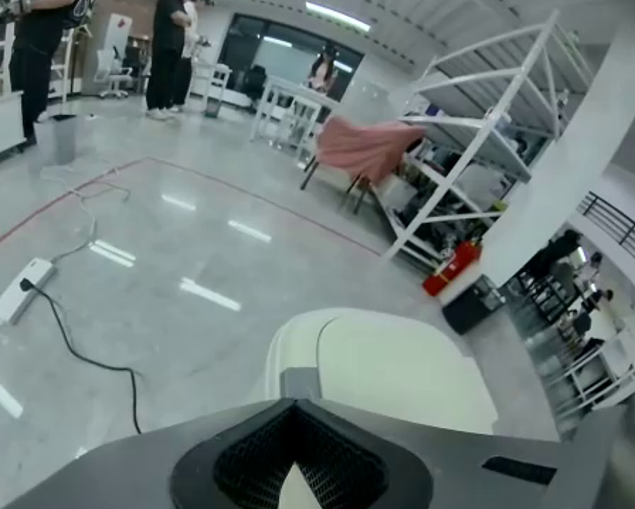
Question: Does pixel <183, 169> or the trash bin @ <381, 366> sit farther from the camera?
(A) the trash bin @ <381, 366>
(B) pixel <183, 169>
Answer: B

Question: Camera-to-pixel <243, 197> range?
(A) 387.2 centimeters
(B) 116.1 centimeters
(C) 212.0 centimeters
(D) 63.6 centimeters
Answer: B

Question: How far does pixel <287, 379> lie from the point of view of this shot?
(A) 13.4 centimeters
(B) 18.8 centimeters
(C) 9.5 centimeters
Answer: A

